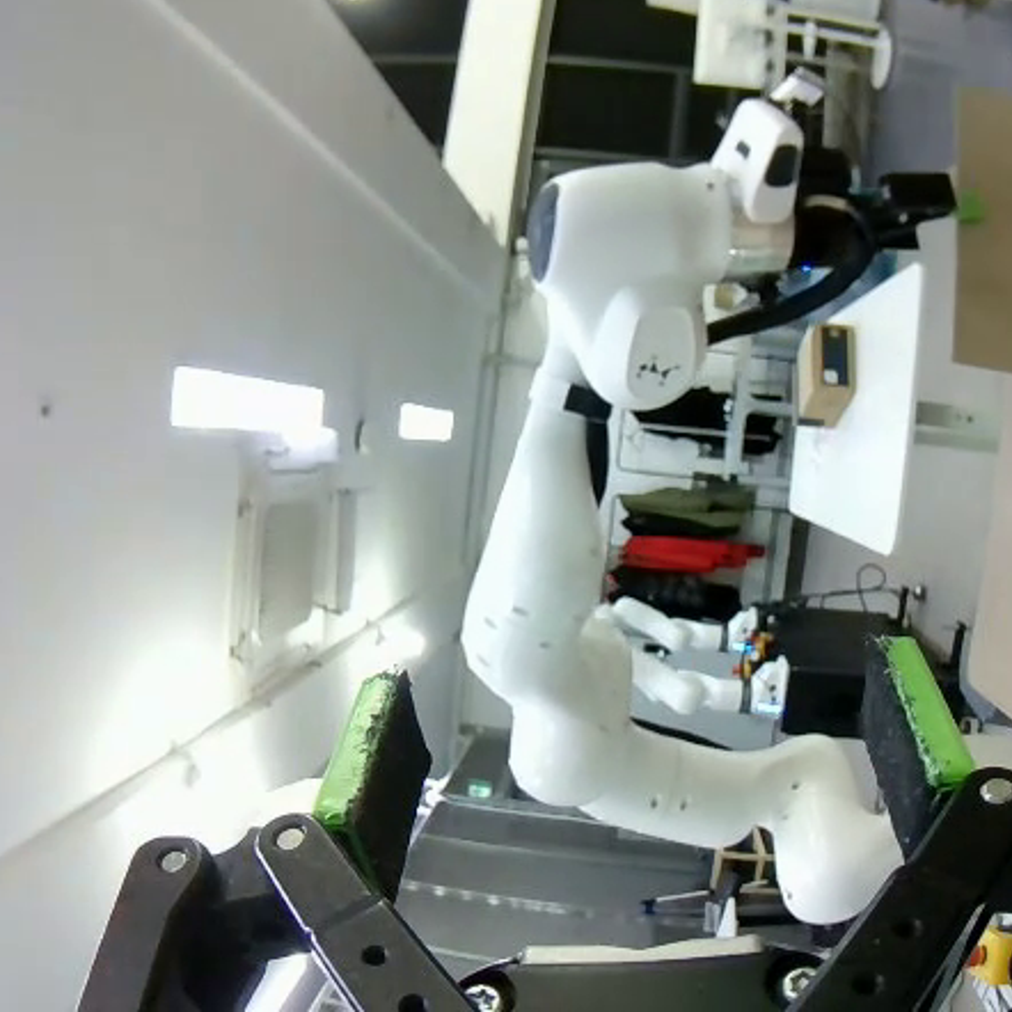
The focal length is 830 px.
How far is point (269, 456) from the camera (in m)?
2.66
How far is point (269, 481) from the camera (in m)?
2.68
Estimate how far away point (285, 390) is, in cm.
274.8
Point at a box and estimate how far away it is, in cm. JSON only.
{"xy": [825, 353], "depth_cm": 194.6}
